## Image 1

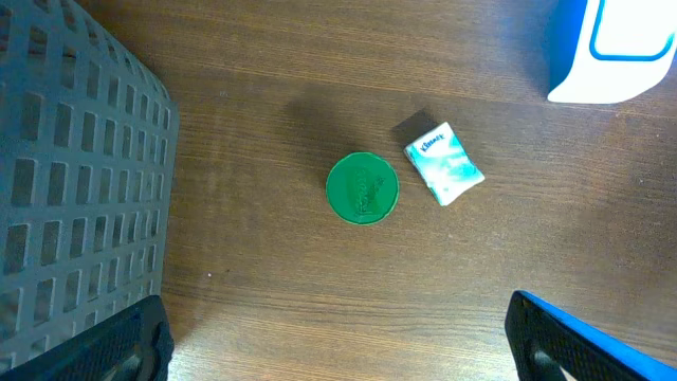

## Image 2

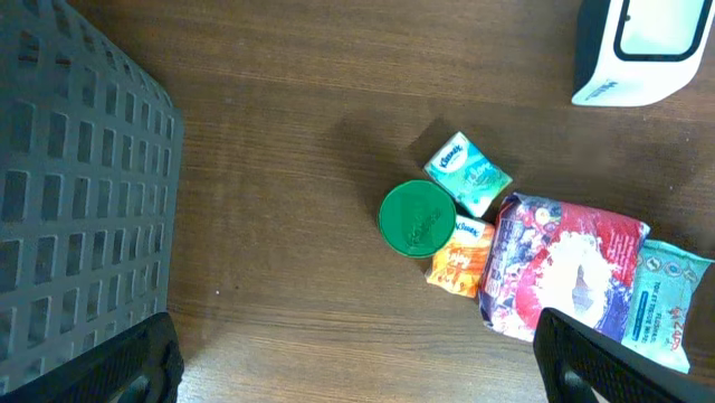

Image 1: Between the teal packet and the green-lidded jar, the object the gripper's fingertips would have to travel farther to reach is the teal packet.
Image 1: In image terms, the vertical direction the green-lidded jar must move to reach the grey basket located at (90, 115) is up.
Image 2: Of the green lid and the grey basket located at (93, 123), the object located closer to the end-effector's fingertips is the green lid.
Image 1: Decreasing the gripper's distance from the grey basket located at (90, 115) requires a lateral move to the left.
